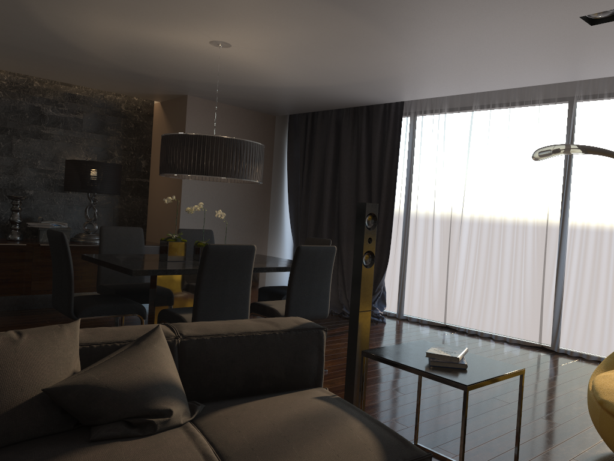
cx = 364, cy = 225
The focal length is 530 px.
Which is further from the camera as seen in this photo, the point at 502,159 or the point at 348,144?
the point at 348,144

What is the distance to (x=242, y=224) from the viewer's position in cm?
697

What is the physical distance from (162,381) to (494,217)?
14.1 ft

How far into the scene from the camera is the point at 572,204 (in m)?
5.08

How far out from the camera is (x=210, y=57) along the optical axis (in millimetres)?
4629

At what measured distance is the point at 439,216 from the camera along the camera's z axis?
237 inches

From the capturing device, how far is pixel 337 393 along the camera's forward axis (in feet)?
11.6

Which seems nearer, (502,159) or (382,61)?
(382,61)

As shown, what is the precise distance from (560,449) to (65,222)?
5.91 meters

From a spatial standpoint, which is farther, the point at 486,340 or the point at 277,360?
the point at 486,340

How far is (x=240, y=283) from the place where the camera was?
343 centimetres

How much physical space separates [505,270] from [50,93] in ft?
18.1

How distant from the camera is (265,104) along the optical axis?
6.53 metres

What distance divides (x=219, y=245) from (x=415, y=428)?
1.58 m

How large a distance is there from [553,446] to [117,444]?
2.28 metres

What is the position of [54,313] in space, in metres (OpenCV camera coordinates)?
(-3.17, 0.90, 5.38)

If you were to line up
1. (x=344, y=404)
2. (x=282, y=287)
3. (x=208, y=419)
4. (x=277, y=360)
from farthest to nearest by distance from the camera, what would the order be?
(x=282, y=287)
(x=277, y=360)
(x=344, y=404)
(x=208, y=419)

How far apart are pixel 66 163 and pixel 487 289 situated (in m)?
4.88

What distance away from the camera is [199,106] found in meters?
6.39

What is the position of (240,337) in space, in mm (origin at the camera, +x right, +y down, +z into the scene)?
(-539, 481, 2273)

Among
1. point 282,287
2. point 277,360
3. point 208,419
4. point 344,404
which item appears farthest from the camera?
point 282,287

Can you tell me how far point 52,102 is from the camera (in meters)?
6.14

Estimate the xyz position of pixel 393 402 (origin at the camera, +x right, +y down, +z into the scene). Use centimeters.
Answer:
(19, 115, 344)
